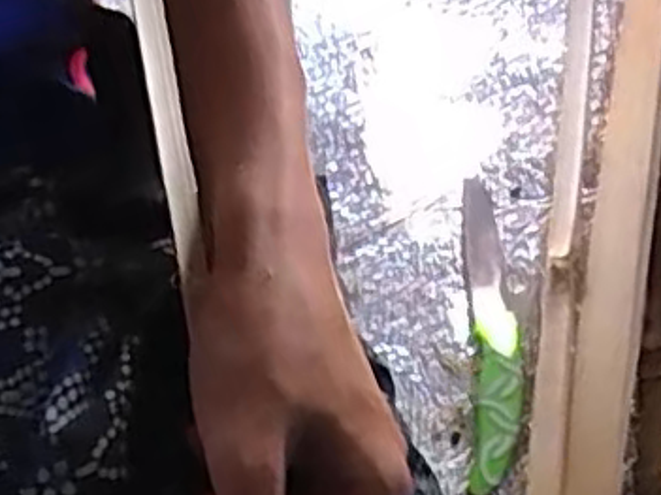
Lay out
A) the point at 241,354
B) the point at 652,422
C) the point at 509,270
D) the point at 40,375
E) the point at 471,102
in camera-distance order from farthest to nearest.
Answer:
the point at 471,102 > the point at 509,270 > the point at 652,422 > the point at 40,375 > the point at 241,354

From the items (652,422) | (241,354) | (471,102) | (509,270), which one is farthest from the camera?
(471,102)

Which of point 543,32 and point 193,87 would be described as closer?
point 193,87

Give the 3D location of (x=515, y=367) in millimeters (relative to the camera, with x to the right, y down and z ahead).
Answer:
(91, 59, 517)

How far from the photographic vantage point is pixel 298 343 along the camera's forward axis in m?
0.310

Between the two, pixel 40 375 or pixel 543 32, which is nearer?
pixel 40 375

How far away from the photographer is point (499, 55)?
626 mm

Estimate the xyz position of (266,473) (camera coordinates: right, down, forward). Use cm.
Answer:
(-1.8, 6.5, 30.2)

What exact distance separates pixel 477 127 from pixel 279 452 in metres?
0.341

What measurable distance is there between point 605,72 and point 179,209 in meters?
0.360

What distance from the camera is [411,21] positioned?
629mm

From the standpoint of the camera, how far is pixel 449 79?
620 millimetres

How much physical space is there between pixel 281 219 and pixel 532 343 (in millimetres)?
241

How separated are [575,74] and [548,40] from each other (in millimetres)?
29

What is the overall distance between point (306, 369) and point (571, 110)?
347mm

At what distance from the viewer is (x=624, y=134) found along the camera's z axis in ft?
1.902

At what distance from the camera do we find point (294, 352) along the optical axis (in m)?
0.310

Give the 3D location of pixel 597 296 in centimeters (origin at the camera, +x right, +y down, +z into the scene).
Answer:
(13.4, 2.4, 52.7)

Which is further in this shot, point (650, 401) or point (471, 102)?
point (471, 102)

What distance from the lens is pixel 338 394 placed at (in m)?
0.313

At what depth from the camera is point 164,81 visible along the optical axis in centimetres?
34.0

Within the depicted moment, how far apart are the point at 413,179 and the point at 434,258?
0.166 feet

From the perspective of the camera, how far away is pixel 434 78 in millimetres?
619
